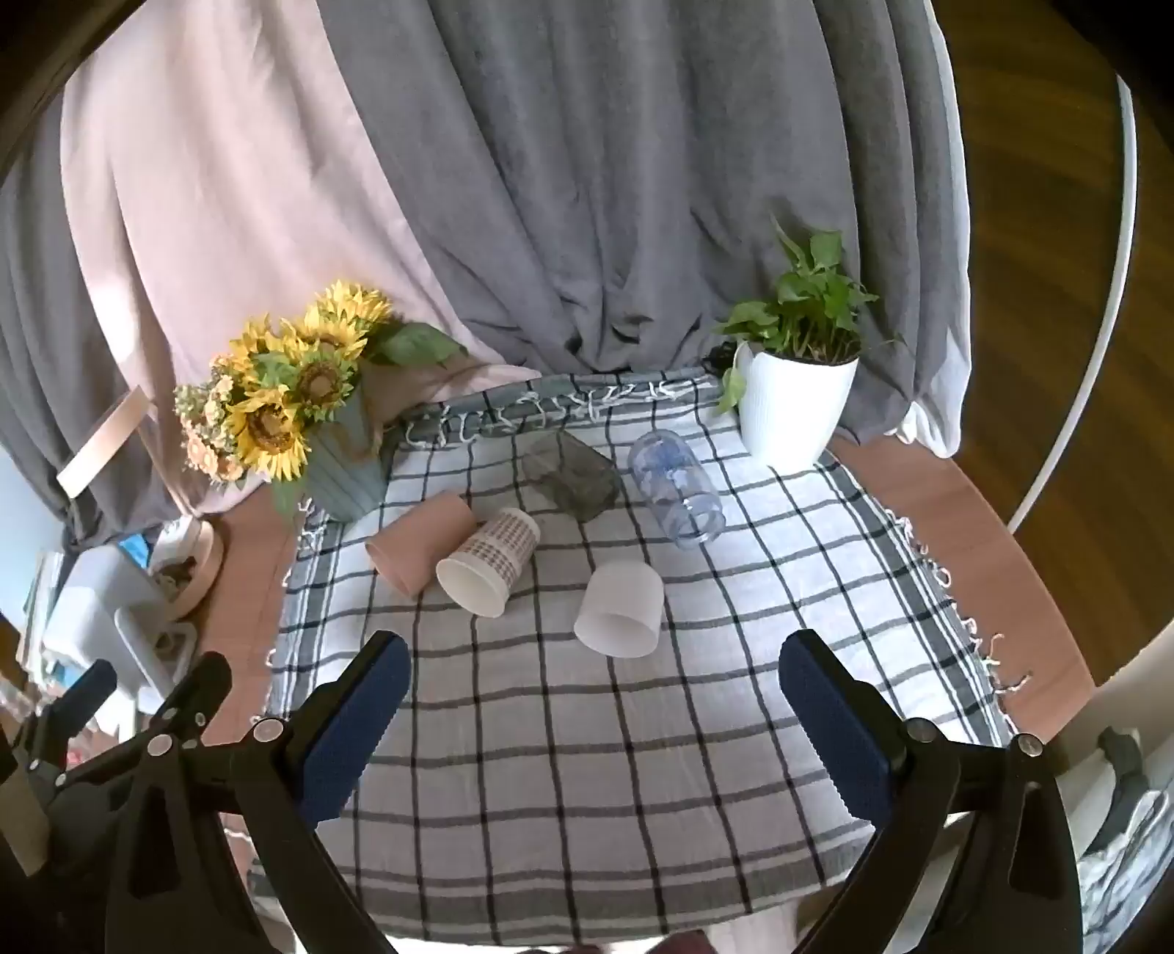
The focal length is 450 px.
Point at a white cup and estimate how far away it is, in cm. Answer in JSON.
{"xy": [621, 610], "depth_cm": 33.5}
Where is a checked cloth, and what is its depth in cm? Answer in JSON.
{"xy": [588, 771], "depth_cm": 30.6}
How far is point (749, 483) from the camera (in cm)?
50.4
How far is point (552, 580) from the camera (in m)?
0.44
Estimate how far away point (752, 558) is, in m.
0.43
